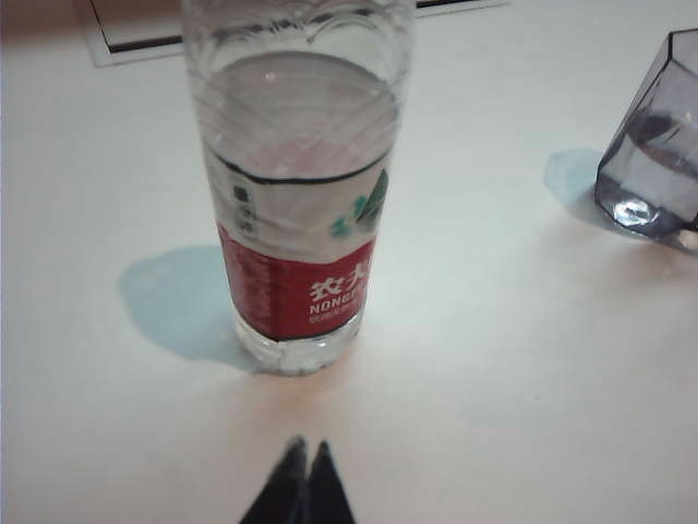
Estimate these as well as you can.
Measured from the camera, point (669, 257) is 12.4 in away.
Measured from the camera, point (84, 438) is 8.4 in away.
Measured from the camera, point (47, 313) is 9.8 in away.
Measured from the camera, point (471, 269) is 11.5 in away.
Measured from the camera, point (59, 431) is 8.5 in away.
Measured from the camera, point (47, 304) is 9.9 in away.
